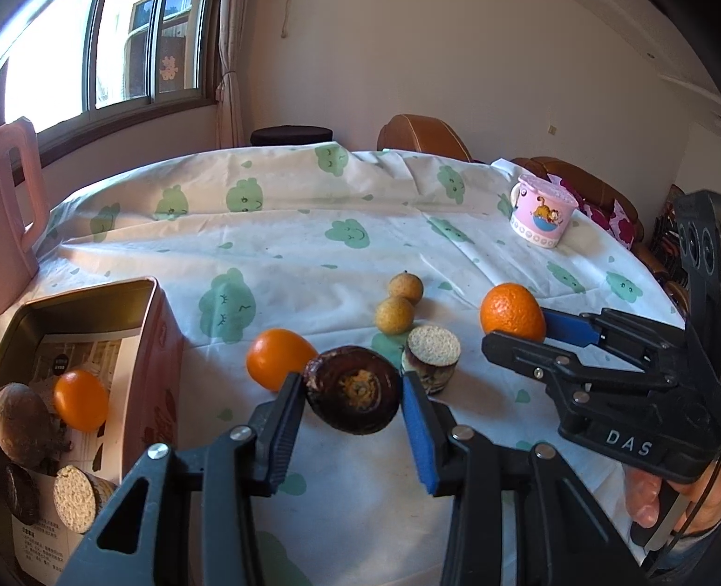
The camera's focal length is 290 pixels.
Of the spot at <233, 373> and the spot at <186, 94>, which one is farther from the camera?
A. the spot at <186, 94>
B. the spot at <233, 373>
A

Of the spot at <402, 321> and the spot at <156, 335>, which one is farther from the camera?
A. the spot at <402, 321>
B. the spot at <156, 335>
A

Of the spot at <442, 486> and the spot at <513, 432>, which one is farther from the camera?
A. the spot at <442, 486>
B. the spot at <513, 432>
B

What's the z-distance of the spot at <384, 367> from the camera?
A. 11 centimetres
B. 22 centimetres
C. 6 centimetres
A

